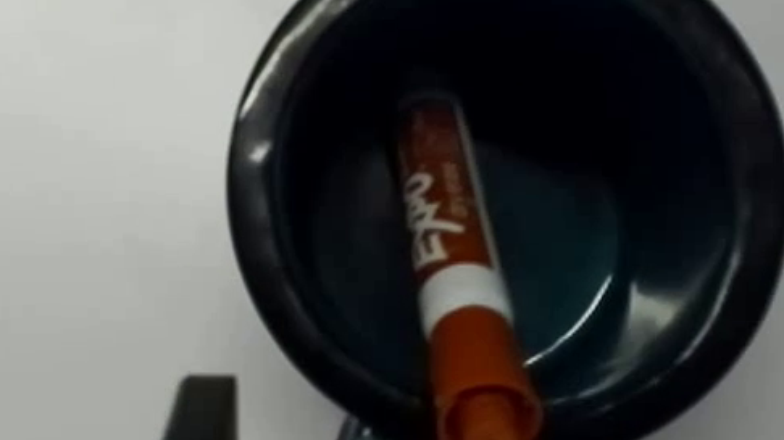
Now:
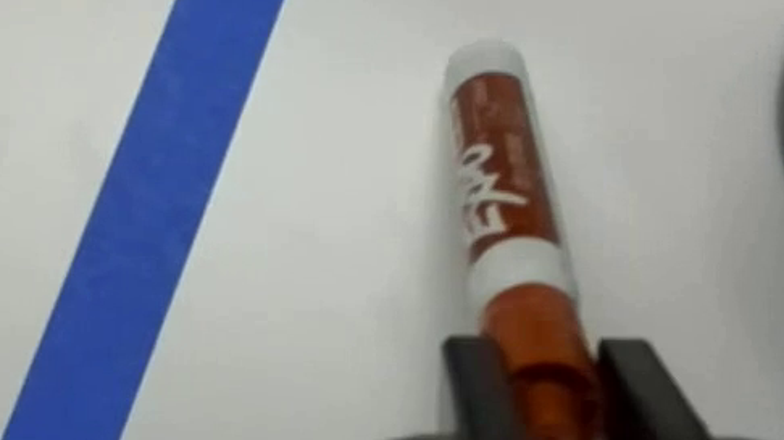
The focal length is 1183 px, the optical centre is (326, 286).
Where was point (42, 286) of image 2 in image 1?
out of view
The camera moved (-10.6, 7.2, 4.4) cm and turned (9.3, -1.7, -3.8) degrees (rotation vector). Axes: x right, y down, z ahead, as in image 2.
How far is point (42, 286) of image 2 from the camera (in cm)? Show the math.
In image 1: out of view, so can't triangulate
Depth by eye ≈ 25.6 cm
